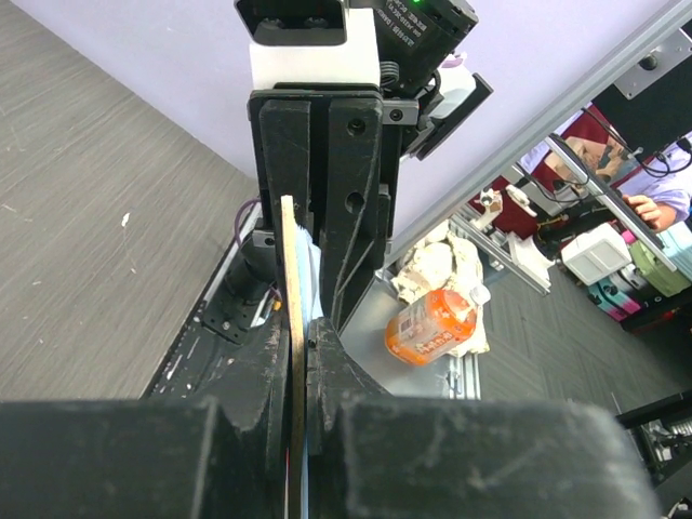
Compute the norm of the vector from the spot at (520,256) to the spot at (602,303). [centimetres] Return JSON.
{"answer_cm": 366.0}
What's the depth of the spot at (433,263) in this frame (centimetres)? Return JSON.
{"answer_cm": 100.3}
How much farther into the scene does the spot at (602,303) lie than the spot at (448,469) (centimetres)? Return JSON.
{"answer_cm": 457.8}
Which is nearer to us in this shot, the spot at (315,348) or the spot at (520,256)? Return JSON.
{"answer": "spot at (315,348)"}
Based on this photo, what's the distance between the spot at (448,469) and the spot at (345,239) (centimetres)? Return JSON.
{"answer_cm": 17.8}
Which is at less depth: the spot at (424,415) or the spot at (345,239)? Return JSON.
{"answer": "spot at (424,415)"}
